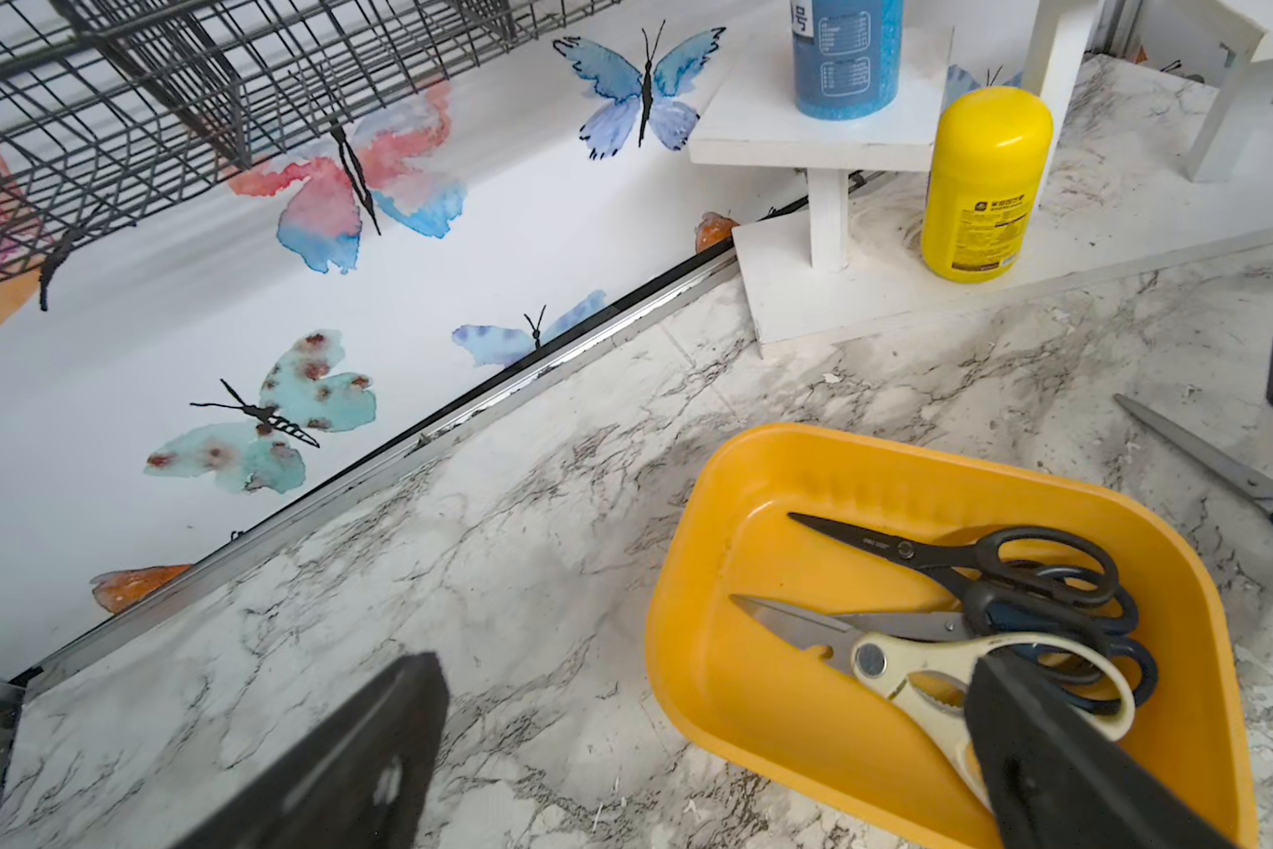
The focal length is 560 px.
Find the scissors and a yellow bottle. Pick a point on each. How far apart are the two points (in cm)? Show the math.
Scissors: at (875, 657), depth ~ 30.3 cm
Yellow bottle: at (993, 141), depth ~ 36.4 cm
Difference in the image plane ~ 29.8 cm
Depth difference = 36.4 - 30.3 = 6.1 cm
Straight-line distance = sqrt(difference in the image plane**2 + depth difference**2) = sqrt(29.8**2 + 6.1**2) = 30.4 cm
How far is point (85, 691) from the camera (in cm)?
38.1
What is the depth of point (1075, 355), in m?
0.404
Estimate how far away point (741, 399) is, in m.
0.433
